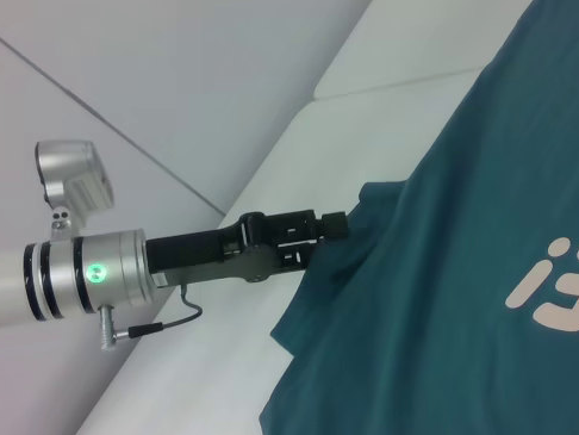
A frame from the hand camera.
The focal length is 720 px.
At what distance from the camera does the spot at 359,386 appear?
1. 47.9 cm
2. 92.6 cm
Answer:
1.
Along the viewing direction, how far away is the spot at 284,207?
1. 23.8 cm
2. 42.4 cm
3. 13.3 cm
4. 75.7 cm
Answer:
4.
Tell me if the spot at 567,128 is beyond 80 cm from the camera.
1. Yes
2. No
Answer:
2.
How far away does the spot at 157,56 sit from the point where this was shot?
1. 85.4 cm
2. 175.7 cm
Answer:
1.
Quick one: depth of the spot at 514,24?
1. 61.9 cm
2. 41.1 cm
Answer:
1.
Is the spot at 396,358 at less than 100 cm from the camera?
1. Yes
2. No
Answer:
1.
